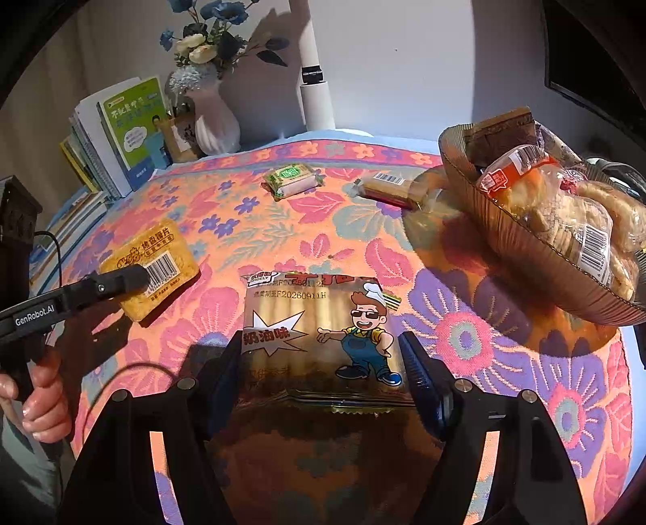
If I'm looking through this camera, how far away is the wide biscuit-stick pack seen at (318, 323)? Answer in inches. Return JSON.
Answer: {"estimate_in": 4.5}
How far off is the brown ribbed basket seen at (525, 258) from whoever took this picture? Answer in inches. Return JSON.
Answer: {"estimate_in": 4.0}
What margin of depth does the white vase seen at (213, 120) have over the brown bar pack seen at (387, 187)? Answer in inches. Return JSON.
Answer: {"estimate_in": 6.2}
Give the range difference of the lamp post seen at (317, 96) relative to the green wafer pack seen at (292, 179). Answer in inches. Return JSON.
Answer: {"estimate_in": 2.5}
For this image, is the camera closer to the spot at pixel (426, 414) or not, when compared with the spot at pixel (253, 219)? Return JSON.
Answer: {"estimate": true}
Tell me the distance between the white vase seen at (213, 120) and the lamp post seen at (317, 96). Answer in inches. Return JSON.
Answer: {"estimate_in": 8.3}
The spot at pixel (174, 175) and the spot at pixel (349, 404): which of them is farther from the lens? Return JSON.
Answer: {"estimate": "spot at pixel (174, 175)"}
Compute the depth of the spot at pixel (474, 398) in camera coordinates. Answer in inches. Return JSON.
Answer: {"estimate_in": 2.5}
